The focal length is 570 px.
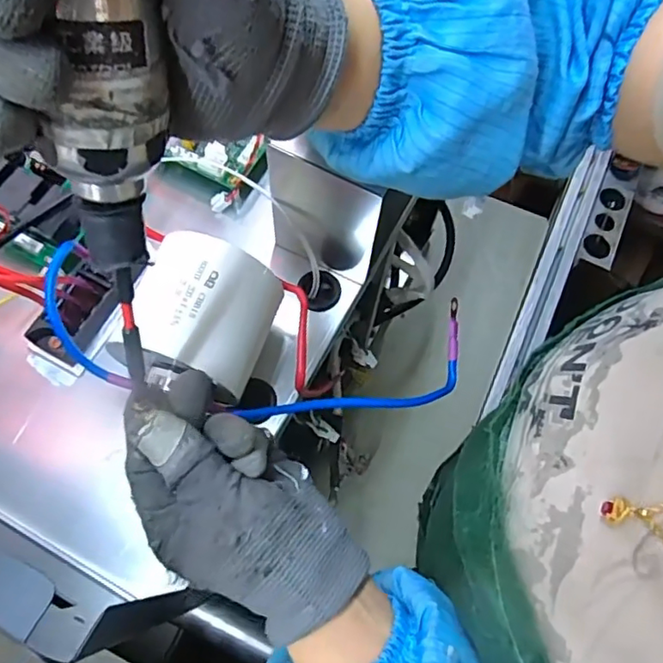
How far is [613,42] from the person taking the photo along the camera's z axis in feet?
0.86

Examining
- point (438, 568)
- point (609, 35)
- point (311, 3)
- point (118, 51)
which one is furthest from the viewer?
point (438, 568)

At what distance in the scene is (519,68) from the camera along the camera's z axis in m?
0.23

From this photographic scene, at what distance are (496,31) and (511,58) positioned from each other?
12mm

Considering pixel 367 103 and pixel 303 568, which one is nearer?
pixel 367 103

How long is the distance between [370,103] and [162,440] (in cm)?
17.3

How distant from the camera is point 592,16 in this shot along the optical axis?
0.25 m

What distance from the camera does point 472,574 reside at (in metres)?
0.27

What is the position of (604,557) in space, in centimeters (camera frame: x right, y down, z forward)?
(10.1, 8.4, 21.2)

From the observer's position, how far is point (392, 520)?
648 millimetres

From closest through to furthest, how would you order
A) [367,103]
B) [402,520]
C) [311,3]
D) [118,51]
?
[118,51] → [311,3] → [367,103] → [402,520]

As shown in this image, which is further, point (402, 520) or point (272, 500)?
point (402, 520)

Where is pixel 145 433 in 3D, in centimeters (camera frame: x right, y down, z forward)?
(-8.4, 4.6, 25.9)

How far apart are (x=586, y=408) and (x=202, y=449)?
17.4 cm

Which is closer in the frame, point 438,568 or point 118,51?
point 118,51

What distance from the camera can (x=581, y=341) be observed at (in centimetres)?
27.2

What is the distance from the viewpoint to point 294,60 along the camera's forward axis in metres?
0.19

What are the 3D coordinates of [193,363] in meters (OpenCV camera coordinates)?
(-0.070, 0.016, 0.292)

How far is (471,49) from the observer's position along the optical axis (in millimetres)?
224

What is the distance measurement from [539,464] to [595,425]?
0.098 feet

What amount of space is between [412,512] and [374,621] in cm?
39.5

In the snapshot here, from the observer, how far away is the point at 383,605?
0.29 meters

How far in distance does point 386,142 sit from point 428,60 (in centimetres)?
4.0
